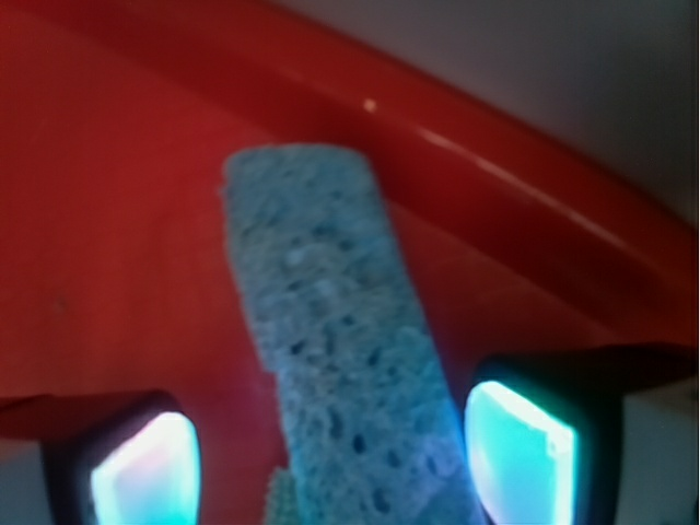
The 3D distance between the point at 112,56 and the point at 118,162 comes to 3.3 cm.
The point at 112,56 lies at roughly 9.8 cm from the camera.
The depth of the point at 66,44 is 9.9 cm.
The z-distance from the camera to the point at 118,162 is 9.5 cm.
